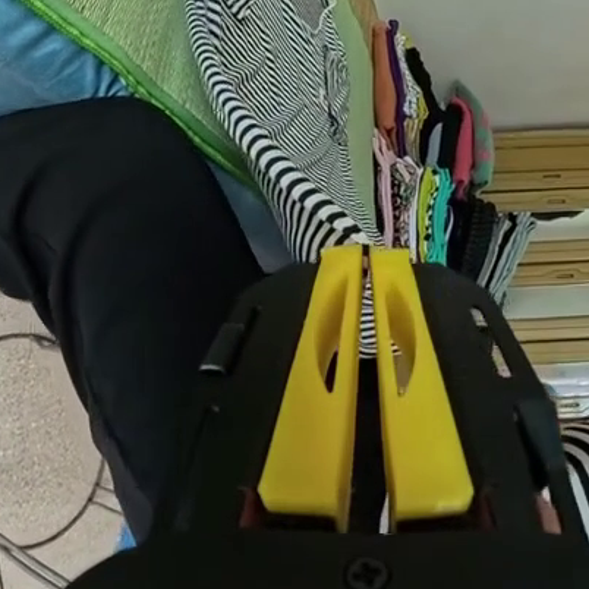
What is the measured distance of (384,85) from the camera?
1303 mm

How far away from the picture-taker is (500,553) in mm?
48

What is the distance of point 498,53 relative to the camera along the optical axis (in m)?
1.550

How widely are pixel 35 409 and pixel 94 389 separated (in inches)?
28.35

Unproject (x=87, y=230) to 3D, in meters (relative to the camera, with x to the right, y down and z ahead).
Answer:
(-0.175, -0.050, 0.324)

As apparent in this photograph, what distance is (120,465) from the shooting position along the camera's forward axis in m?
0.325

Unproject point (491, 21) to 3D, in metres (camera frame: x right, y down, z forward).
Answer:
(0.799, -1.160, 1.365)

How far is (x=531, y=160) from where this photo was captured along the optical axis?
204.2cm

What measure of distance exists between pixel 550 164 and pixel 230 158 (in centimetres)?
222.3

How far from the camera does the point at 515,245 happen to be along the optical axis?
5.432 ft

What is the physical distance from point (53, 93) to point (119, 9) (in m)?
0.100

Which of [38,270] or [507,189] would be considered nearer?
[38,270]

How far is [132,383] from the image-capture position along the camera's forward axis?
0.315 metres

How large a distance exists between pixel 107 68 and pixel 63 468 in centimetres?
95.5

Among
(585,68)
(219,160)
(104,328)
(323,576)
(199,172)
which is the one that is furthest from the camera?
(585,68)

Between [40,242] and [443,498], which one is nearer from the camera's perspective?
[443,498]

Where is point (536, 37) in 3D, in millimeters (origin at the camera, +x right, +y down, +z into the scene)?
(1040, -1141, 1383)

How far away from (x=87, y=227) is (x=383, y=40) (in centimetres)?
141.0

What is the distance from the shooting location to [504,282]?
5.459ft

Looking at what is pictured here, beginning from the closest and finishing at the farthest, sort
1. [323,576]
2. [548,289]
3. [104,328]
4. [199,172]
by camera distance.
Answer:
[323,576]
[104,328]
[199,172]
[548,289]

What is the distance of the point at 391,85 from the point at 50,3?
1270 millimetres

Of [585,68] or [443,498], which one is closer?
[443,498]

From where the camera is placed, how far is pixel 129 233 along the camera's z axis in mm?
333
